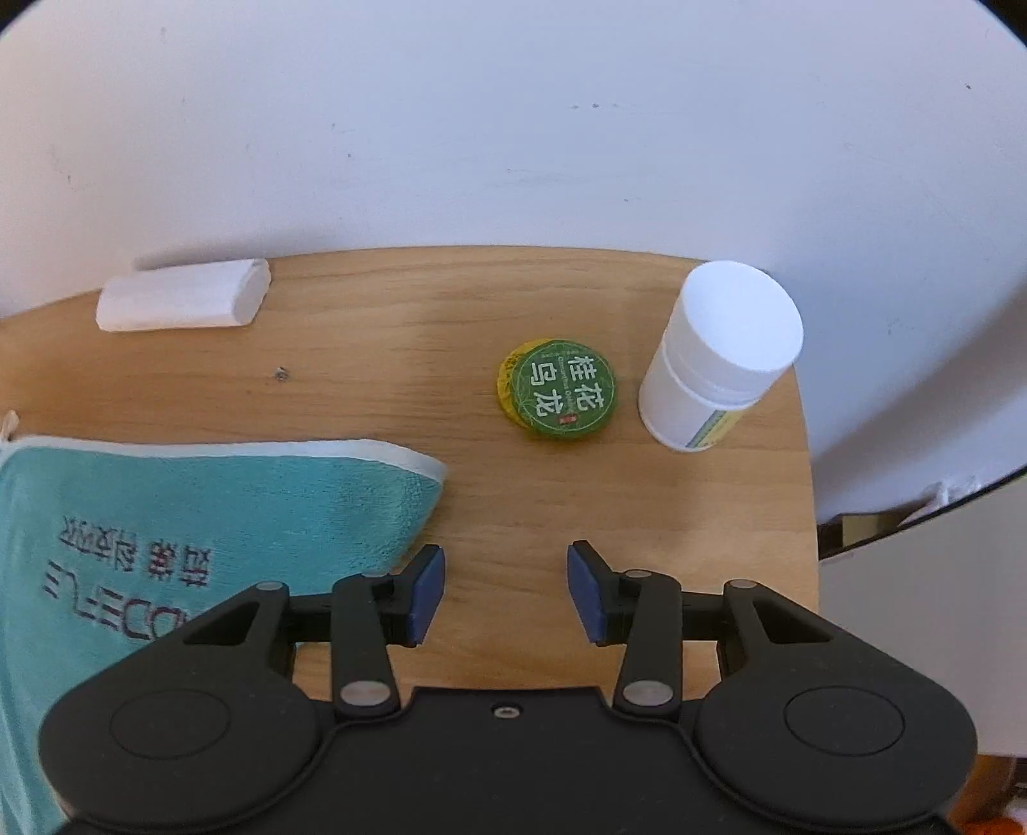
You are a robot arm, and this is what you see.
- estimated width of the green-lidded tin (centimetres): 4.5
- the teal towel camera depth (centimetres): 16.5
